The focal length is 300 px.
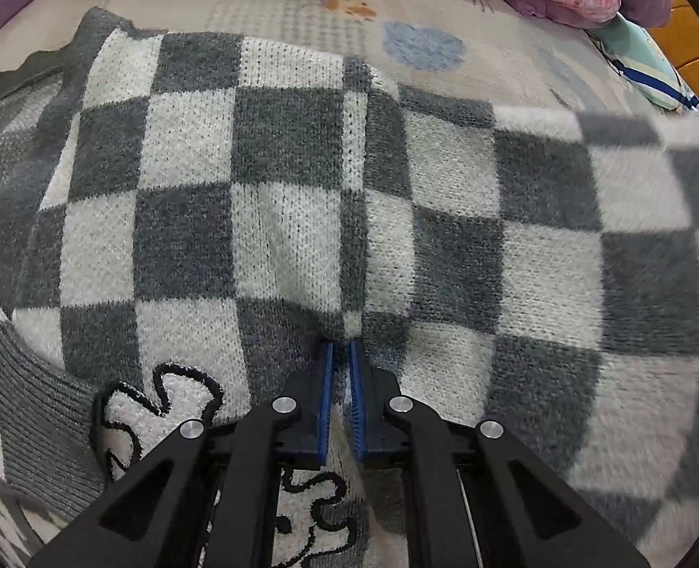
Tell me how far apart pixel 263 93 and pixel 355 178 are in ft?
0.227

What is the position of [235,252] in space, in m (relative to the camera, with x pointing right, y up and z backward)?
(-0.049, 0.014, -0.120)

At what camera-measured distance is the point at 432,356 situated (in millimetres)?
136

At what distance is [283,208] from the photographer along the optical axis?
0.405 ft

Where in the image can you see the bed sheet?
(435, 17)

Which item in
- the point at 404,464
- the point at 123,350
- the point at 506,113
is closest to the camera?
the point at 404,464

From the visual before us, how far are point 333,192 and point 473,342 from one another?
0.100 m

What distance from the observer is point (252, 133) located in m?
0.125

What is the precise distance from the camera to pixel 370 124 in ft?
0.449

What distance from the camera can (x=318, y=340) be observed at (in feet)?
0.403

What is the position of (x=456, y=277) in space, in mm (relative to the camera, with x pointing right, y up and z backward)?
(54, 3, -142)

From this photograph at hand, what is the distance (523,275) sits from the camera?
14.4 centimetres

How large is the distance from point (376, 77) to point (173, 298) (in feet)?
0.527

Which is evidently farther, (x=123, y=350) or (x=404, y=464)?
(x=123, y=350)

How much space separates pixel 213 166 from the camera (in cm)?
12.0

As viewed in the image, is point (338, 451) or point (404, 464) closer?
point (404, 464)

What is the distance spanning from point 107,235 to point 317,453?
13.4 centimetres

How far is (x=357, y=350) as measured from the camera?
11.5cm
